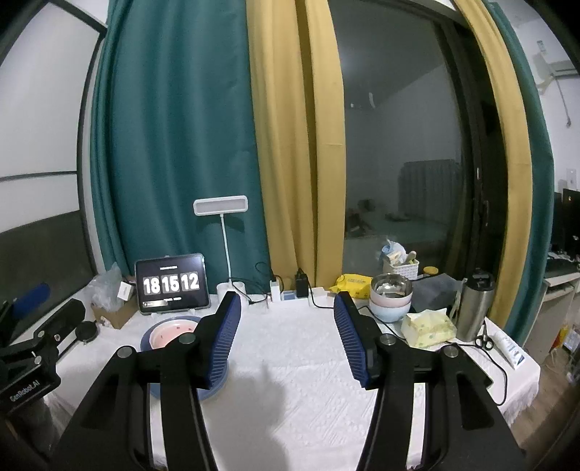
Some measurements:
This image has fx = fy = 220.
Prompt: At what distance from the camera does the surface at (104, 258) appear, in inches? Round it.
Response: 24 in.

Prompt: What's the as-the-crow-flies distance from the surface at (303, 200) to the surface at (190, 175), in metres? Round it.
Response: 0.36 m.

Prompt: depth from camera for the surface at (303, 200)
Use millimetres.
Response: 669 mm.

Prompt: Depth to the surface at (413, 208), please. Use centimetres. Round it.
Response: 104 cm.

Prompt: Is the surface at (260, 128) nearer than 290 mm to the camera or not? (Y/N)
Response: N.

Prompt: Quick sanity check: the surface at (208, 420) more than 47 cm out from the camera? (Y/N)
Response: N.

